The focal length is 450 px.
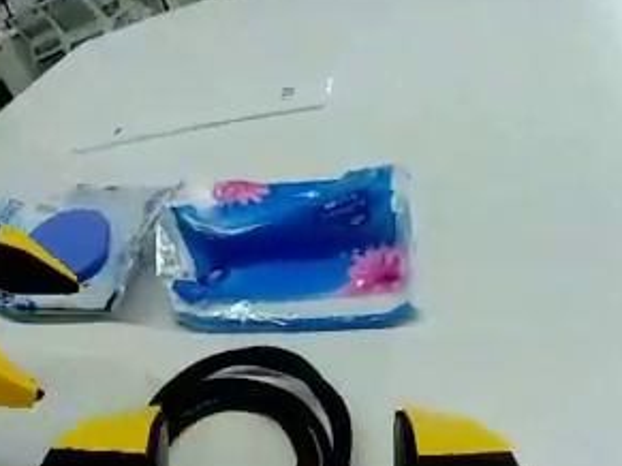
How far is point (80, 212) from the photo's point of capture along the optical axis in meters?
0.324

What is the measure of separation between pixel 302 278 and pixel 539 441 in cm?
14.0

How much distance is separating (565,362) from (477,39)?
0.343m

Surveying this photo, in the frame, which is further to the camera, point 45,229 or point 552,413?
point 45,229

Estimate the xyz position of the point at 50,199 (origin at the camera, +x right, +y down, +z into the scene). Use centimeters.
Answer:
(-23.5, -2.8, 36.0)

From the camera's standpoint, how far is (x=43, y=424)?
20.2 centimetres

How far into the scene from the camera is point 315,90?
39.6 centimetres

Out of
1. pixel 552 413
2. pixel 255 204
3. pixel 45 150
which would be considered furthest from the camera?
pixel 45 150

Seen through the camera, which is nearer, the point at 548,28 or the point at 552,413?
the point at 552,413

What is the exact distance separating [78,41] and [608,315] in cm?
317.1

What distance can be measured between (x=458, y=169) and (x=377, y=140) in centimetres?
6.9

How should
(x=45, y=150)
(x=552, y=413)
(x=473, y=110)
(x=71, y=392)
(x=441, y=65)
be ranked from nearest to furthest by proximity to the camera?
(x=552, y=413) < (x=71, y=392) < (x=473, y=110) < (x=441, y=65) < (x=45, y=150)

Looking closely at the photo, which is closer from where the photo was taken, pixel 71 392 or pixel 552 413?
pixel 552 413

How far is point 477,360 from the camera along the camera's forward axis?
17.9cm

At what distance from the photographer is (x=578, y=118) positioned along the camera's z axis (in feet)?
0.897

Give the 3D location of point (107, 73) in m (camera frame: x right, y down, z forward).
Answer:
(-0.339, -0.268, 0.670)

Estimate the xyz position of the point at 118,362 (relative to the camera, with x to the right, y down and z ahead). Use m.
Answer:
(-0.105, 0.073, 0.226)

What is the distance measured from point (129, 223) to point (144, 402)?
0.136 m

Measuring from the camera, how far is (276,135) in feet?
1.163

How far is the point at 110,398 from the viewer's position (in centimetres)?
20.9

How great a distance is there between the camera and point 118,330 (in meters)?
0.243

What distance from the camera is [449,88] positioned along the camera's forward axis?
13.39 inches

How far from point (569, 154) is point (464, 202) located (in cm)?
8.3
